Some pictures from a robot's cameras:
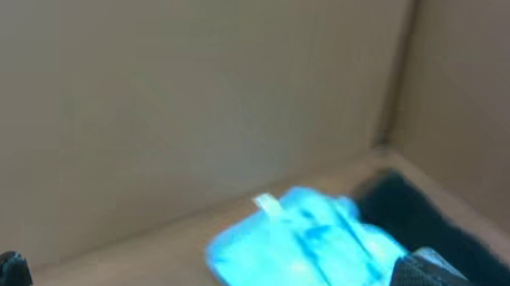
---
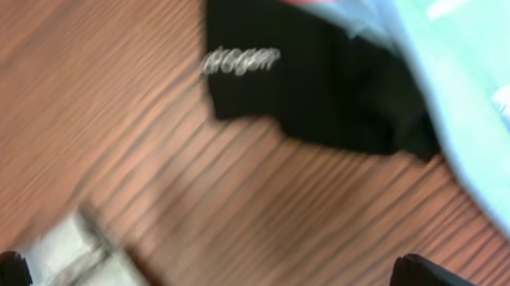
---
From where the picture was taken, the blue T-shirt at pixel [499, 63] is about 21.5 centimetres away.
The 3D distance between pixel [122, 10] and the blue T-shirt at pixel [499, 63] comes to 21.3 centimetres.
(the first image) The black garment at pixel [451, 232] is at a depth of 54.9 centimetres.
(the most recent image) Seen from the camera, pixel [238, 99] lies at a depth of 22.3 centimetres.
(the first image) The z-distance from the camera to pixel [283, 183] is 64.1 centimetres.
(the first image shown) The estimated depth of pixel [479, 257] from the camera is 52.0 centimetres.
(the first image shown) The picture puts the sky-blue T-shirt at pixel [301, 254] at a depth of 51.3 centimetres.
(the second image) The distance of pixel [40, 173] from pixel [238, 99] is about 13.0 centimetres.
